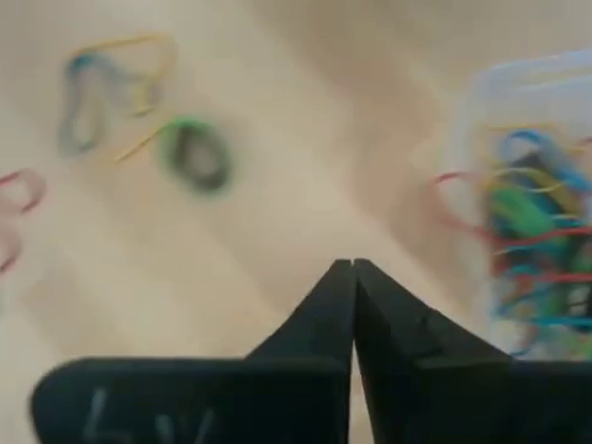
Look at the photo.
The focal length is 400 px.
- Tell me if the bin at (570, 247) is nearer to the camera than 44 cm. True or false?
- true
